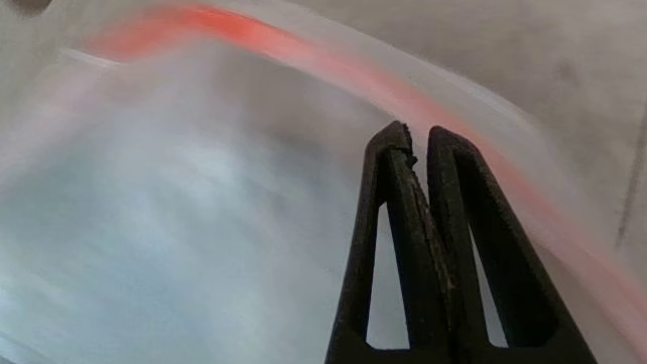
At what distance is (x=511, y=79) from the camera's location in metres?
0.46

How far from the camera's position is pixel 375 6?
19.17 inches

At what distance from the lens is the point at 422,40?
479 mm

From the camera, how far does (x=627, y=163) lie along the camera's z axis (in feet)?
1.46

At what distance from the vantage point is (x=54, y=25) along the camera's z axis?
1.977 feet

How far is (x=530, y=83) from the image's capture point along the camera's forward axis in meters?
0.46

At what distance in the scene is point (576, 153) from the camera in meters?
0.46

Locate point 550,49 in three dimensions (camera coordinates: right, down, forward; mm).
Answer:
(160, -93, 445)

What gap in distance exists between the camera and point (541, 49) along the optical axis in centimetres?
44.8

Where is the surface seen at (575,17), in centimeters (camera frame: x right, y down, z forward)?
(17.4, -11.4, 43.4)

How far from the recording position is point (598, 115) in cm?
44.3

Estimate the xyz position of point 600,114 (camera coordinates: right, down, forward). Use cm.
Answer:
(19.5, -4.8, 44.3)
